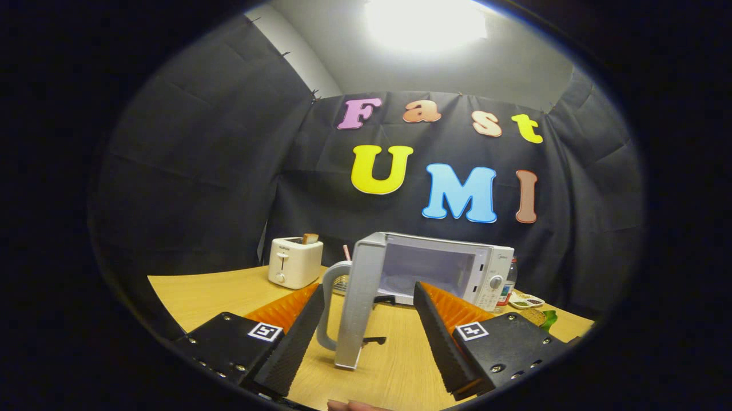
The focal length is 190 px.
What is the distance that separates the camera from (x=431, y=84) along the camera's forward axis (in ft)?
5.94

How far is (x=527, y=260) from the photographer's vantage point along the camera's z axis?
639 mm

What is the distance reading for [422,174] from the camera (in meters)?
0.85

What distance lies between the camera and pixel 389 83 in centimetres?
195.9

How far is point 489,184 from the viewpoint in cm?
73.7

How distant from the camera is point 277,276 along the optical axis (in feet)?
1.67

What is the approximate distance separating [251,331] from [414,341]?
0.37 m

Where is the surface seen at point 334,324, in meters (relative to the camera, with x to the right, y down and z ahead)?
(-0.087, 0.301, 0.361)

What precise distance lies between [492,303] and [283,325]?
556mm

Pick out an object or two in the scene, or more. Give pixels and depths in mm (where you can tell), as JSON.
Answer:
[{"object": "microwave", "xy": [446, 274], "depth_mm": 632}, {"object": "wooden table", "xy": [194, 297]}]

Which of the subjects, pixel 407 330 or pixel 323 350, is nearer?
pixel 323 350

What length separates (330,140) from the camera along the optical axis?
1.04m

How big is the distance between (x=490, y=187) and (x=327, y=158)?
87.0cm

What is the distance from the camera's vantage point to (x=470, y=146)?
813 mm

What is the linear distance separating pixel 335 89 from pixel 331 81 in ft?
0.55

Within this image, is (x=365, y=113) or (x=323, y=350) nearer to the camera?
(x=323, y=350)

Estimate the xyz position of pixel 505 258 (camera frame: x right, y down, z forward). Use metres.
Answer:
(0.364, 0.143, 0.401)

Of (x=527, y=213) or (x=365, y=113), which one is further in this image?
(x=365, y=113)
